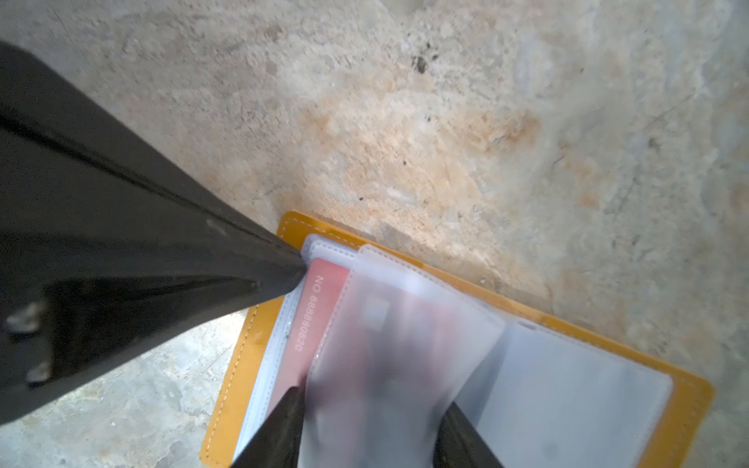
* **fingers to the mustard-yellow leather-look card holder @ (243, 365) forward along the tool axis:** 0.7 inches
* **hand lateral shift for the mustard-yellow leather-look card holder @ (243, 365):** left: 1.9 inches
